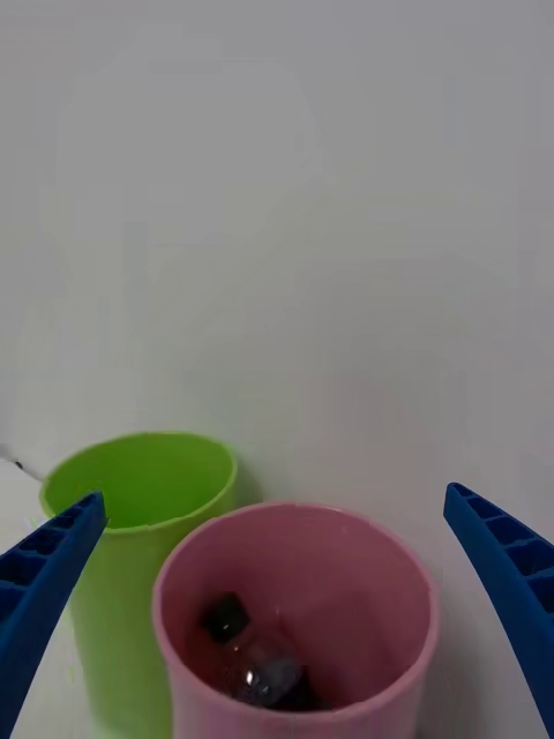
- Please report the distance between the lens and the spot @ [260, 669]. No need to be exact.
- 13 in
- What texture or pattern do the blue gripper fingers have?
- Ribbed, with hollow slots
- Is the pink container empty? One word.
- No
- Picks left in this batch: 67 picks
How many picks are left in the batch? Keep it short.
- 67 picks
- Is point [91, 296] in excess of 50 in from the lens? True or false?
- false
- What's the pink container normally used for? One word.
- Storage
